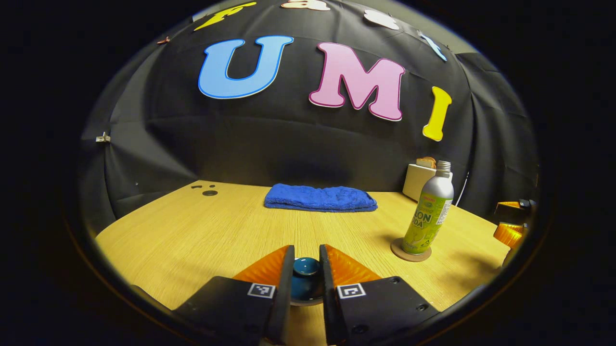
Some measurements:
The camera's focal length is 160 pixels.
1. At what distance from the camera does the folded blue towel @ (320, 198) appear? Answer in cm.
roughly 43.7 centimeters
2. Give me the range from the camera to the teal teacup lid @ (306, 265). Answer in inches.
roughly 4.3 inches
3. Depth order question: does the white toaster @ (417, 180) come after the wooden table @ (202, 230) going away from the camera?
yep
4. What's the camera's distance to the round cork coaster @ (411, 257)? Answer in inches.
roughly 7.3 inches
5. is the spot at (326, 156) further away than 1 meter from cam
nope
